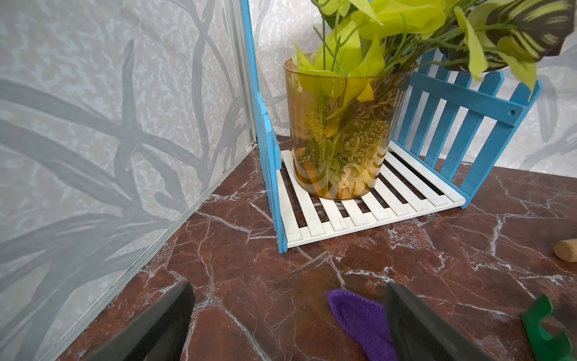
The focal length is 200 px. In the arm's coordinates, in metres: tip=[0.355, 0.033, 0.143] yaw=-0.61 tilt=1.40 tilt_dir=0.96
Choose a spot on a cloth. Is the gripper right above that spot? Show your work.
Cloth: pixel (359, 319)
Spot straight below the gripper: below the picture
Offset right in the picture ≈ 0.065 m
Offset up in the picture ≈ 0.036 m
Picture right, in the arm's axes = (cos(yaw), sin(yaw)) = (cos(-0.61), sin(-0.61)) = (0.820, -0.573)
Picture up, in the arm's axes = (-sin(yaw), cos(yaw)) = (0.573, 0.820)
Move = offset right × picture right + offset up × picture up = 0.065 × (0.820, -0.573) + 0.036 × (0.573, 0.820) = (0.074, -0.008) m
Target = tip + move = (0.355, 0.033) + (0.074, -0.008) = (0.429, 0.025) m
Distance to move = √(0.074² + (-0.008)²) = 0.074 m
Lined up (within 0.02 m)? 0.074 ≥ 0.02, so no
